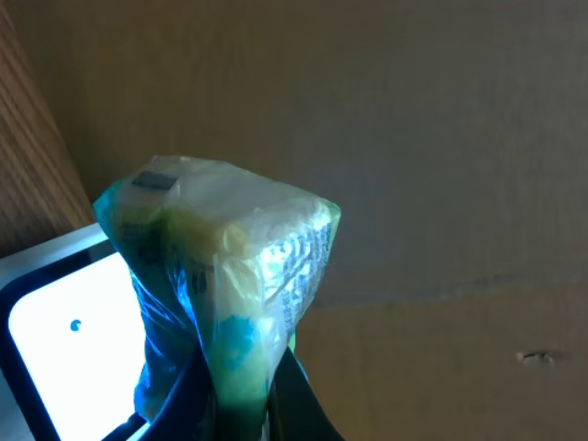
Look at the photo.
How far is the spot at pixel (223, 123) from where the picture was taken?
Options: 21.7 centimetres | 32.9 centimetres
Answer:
21.7 centimetres
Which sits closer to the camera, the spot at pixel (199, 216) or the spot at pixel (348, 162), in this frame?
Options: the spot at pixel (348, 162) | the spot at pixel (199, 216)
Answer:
the spot at pixel (199, 216)
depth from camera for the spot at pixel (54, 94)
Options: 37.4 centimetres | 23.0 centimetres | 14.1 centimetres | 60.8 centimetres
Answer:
23.0 centimetres
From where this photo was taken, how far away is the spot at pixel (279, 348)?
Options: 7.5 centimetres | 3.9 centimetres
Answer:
7.5 centimetres
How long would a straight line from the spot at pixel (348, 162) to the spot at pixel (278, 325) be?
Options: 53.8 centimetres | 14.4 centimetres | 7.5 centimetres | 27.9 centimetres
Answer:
14.4 centimetres
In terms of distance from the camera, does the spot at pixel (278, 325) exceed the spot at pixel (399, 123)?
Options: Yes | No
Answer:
No
